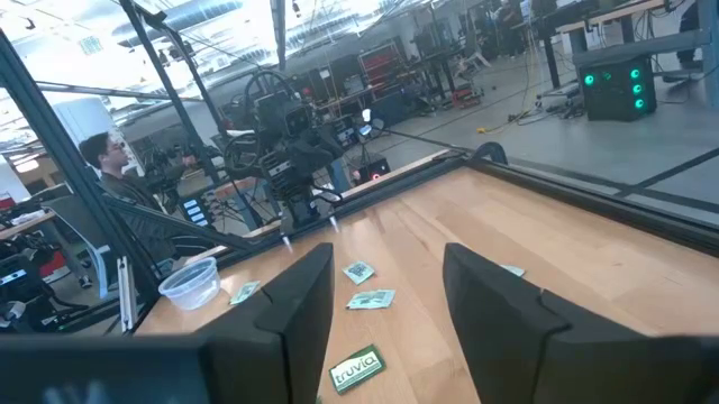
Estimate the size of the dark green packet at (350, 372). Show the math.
Actual size ≈ 5.2 cm
Endpoints: (333, 383), (380, 354)
Apparent size = √((380 - 333)² + (383 - 354)²) = 55 px
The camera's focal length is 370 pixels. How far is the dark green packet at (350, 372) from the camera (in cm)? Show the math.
Depth = focal length · actual size / apparent size = 370 · 5.2 / 55 = 35.0 cm
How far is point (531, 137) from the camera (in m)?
3.403
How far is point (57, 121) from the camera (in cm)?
67.1
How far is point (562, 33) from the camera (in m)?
3.421
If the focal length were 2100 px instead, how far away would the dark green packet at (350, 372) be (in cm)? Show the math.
Depth = focal length · actual size / apparent size = 2100 · 5.2 / 55 = 198.5 cm
